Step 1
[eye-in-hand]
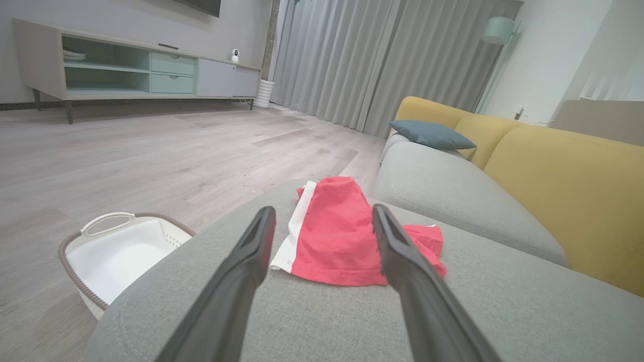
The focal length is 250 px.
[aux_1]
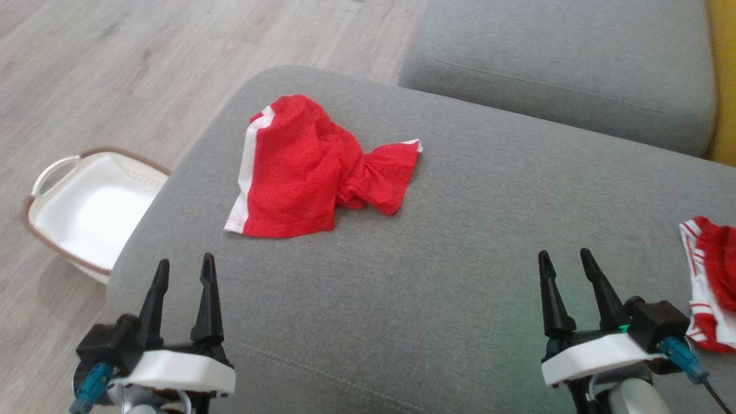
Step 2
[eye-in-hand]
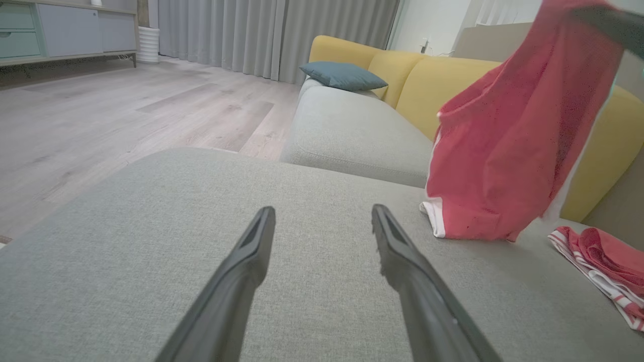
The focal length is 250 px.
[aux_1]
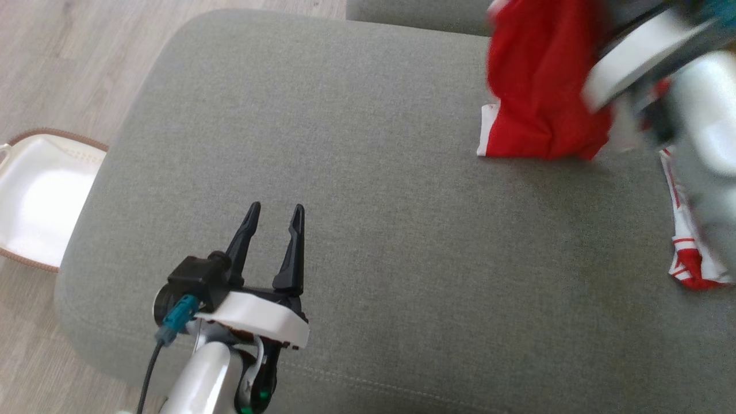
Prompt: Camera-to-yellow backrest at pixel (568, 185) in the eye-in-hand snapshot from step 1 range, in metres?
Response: 0.81 metres

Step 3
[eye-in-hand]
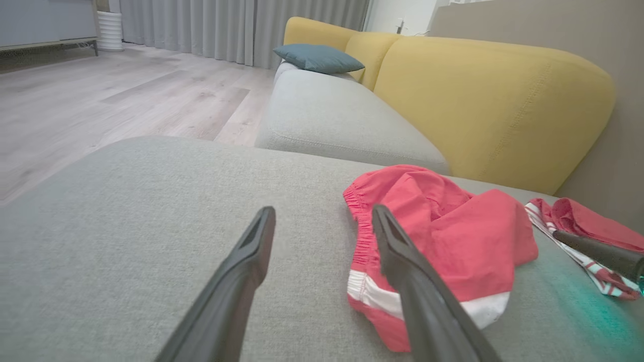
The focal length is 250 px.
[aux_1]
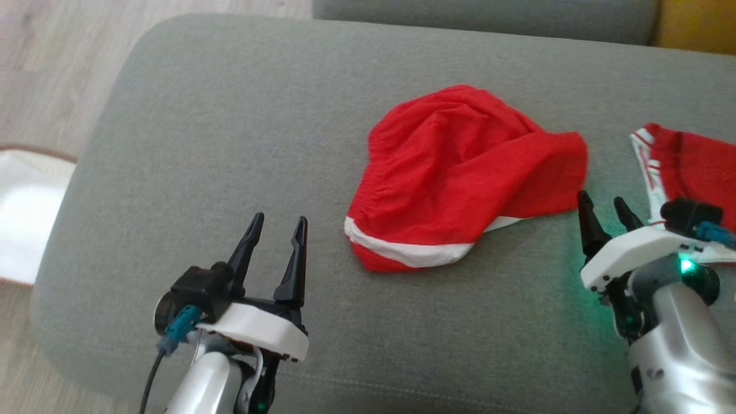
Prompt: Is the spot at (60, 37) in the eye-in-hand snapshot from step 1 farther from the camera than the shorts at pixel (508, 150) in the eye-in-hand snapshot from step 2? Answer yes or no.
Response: yes

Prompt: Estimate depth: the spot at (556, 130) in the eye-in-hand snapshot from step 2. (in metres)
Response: 0.26 metres

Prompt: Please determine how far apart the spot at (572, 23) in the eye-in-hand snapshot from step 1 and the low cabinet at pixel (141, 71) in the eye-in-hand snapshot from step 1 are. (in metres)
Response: 3.10 metres

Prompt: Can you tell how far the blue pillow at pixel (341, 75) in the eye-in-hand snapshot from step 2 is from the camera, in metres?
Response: 1.61 metres

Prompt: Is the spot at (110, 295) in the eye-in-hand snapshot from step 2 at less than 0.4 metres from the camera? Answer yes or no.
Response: yes

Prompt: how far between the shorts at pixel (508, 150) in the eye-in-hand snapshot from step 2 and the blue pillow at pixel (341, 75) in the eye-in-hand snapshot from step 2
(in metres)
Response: 1.51 metres

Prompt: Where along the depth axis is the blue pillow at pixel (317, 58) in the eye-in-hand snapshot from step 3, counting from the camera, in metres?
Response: 1.55 metres

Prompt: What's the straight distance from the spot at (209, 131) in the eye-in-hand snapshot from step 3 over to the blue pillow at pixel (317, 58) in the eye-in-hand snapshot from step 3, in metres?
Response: 0.82 metres

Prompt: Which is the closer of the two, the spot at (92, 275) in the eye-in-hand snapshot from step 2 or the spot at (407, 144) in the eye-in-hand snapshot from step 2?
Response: the spot at (92, 275) in the eye-in-hand snapshot from step 2

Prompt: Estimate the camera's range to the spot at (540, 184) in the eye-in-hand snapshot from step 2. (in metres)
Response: 0.29 metres

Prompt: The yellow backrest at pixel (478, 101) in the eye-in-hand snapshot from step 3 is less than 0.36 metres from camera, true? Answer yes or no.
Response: no

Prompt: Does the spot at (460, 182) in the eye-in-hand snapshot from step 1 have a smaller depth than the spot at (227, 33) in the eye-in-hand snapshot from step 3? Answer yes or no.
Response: yes

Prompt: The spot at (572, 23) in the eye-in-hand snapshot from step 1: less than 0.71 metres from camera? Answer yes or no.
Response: no

